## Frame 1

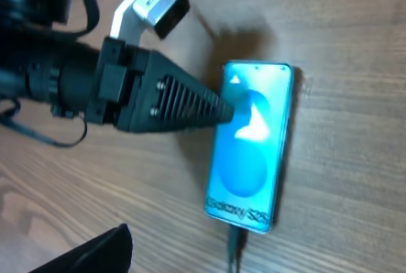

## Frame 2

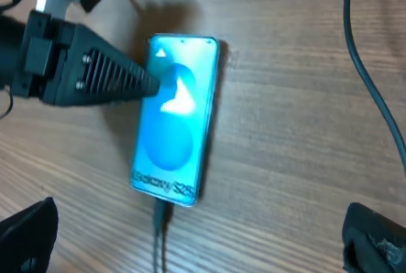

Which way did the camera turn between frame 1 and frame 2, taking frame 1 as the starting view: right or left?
Right.
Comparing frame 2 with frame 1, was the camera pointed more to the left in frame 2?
No.
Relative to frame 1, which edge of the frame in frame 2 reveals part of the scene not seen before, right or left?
Right.
